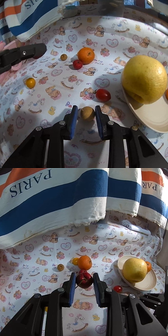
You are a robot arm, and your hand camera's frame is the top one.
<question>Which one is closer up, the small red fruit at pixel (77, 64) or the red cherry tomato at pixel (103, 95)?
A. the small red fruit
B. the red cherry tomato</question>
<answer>B.</answer>
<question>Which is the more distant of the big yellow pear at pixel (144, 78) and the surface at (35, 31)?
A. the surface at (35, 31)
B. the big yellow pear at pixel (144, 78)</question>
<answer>A.</answer>
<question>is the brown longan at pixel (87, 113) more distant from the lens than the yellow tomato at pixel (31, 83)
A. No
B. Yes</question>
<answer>A.</answer>
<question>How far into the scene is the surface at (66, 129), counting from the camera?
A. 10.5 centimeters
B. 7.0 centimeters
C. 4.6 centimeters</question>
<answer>B.</answer>
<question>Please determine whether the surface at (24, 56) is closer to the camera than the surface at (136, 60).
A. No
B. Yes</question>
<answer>B.</answer>
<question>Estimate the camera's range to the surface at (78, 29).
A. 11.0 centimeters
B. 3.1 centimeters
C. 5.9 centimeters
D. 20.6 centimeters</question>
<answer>D.</answer>
